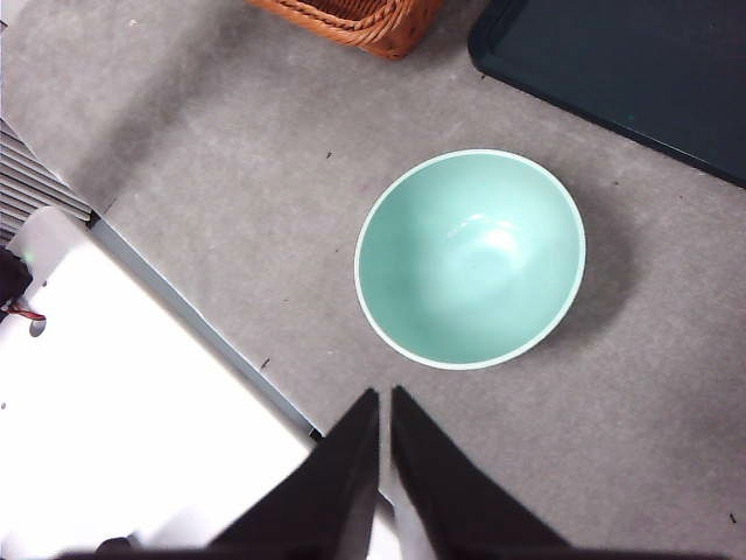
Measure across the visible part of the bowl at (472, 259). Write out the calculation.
Actual span ≈ 11.3 cm
Edge pixels: (354, 260), (584, 260)
Span in the image = 584 - 354 = 230 px
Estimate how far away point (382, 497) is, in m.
0.308
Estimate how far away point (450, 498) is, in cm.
7.6
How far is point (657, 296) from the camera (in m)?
0.283
